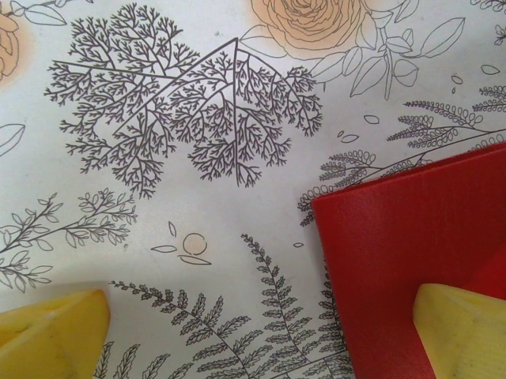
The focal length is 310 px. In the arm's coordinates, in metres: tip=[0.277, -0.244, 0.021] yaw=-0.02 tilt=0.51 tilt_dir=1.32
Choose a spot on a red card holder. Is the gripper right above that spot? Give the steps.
Red card holder: pixel (428, 224)
Going straight down, the gripper lands at: (258, 296)
Gap right in the picture: about 0.052 m
Gap up in the picture: about 0.022 m
Picture right, in the arm's axes = (cos(yaw), sin(yaw)) = (cos(-0.02), sin(-0.02)) = (1.000, -0.020)
Picture up, in the arm's axes = (-sin(yaw), cos(yaw)) = (0.020, 1.000)
Move = gap right * picture right + gap up * picture up = 0.052 * (1.000, -0.020) + 0.022 * (0.020, 1.000) = (0.052, 0.021) m
New position = tip + move = (0.277, -0.244) + (0.052, 0.021) = (0.329, -0.223) m
Length of the move = sqrt(0.052^2 + 0.021^2) = 0.056 m
Lined up (within 0.02 m)? 0.056 >= 0.02, so no
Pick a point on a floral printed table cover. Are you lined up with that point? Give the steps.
Floral printed table cover: pixel (175, 130)
Going straight down, the gripper lands at: (258, 296)
Gap right in the picture: about -0.026 m
Gap up in the picture: about 0.053 m
Picture right, in the arm's axes = (cos(yaw), sin(yaw)) = (cos(-0.02), sin(-0.02)) = (1.000, -0.020)
Picture up, in the arm's axes = (-sin(yaw), cos(yaw)) = (0.020, 1.000)
Move = gap right * picture right + gap up * picture up = -0.026 * (1.000, -0.020) + 0.053 * (0.020, 1.000) = (-0.025, 0.054) m
New position = tip + move = (0.277, -0.244) + (-0.025, 0.054) = (0.252, -0.190) m
Length of the move = sqrt((-0.025)^2 + 0.054^2) = 0.060 m
Lined up (within 0.02 m)? 0.060 >= 0.02, so no
